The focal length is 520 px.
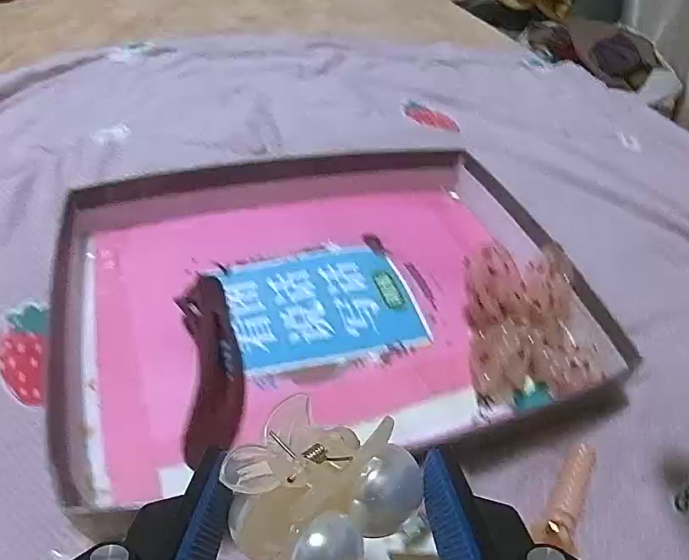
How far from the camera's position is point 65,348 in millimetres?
239

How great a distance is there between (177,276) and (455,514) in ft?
0.849

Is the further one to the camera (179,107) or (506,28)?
(506,28)

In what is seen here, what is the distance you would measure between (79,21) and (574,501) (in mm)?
921

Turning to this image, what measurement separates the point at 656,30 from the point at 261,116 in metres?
1.803

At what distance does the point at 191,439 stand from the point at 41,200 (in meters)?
0.245

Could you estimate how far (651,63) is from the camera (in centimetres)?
140.2

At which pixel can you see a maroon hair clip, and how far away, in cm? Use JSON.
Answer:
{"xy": [212, 380], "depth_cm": 23.5}

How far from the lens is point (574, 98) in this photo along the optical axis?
2.155 ft

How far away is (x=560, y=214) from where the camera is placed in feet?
1.380

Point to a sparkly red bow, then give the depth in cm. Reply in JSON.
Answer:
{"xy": [529, 325], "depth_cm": 28.6}

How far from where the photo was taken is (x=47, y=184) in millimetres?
354

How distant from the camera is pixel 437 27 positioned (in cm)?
83.6

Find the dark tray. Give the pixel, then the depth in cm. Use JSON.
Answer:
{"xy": [62, 337], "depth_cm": 23.9}

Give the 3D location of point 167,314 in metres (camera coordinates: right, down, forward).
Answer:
(-0.102, 0.019, 0.289)

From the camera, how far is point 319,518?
10.4cm

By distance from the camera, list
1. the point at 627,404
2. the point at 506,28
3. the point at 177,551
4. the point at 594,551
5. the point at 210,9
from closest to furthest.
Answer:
the point at 177,551
the point at 594,551
the point at 627,404
the point at 210,9
the point at 506,28

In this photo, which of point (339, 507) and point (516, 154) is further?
point (516, 154)

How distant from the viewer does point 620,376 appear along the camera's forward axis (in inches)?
10.13

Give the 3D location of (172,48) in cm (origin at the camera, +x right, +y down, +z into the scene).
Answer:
(-20.3, -28.6, 56.7)
